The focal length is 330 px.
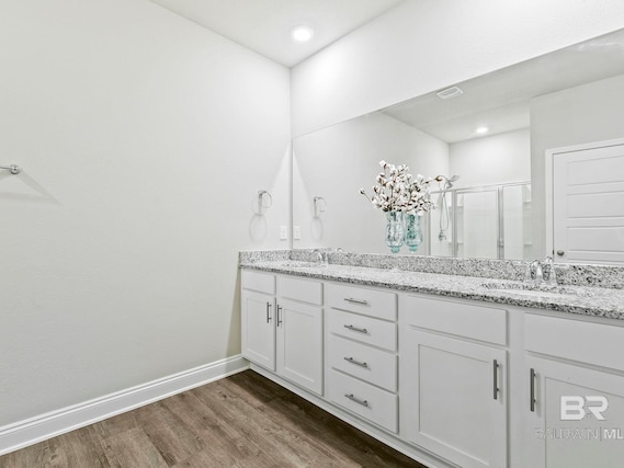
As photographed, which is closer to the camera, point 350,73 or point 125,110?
point 125,110

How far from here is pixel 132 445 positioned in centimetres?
167

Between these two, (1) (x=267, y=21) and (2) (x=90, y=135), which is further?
(1) (x=267, y=21)

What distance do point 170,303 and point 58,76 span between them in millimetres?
1433

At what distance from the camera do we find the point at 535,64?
5.19 feet

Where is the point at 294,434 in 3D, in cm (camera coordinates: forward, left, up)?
(172, 9, -105)

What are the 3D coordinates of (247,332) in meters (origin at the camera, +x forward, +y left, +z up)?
(2.47, 0.48, -0.74)

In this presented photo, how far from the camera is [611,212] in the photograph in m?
1.38

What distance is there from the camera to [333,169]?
8.64ft

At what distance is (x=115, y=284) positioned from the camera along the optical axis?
198 cm

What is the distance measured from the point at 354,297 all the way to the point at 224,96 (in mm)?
1794

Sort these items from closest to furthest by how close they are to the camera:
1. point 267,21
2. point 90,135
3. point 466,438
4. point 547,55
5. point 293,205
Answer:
1. point 466,438
2. point 547,55
3. point 90,135
4. point 267,21
5. point 293,205

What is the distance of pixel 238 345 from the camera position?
100 inches

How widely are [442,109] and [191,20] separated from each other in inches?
71.5

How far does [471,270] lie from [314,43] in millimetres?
2048

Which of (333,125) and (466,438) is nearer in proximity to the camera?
(466,438)

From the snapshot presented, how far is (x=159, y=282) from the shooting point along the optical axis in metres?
2.16

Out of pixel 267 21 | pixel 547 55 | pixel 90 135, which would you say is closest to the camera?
pixel 547 55

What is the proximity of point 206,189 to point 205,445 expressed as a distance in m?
1.57

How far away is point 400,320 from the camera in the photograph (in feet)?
4.92

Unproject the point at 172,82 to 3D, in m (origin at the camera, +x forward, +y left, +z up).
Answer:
(2.21, 0.93, 1.01)

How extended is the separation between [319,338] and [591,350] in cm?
123

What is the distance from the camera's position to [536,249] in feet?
5.20
